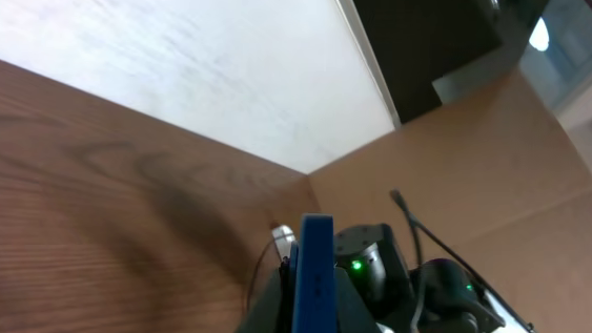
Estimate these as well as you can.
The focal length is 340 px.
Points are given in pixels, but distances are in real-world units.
The straight-line distance between the spot at pixel (42, 34) and the spot at pixel (77, 104) is 10.1 centimeters.
Going straight from the spot at pixel (406, 252) to the spot at pixel (548, 140) covers 51.2 centimeters.
Relative to the camera, the spot at pixel (42, 34) sits at a depth of 38.2 centimeters.
The camera sees the spot at pixel (77, 104) at a depth of 46.0 centimeters.
Seen from the camera, the spot at pixel (548, 140) lies at a depth of 91.1 centimeters.
